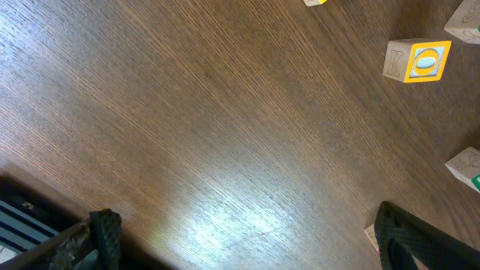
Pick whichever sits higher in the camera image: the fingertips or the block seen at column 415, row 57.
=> The block seen at column 415, row 57 is higher in the camera image.
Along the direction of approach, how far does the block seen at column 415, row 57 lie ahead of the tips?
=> 4.9 in ahead.
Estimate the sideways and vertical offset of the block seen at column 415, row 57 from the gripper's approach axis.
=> Move the gripper 5.4 in to the right and 1.7 in up.
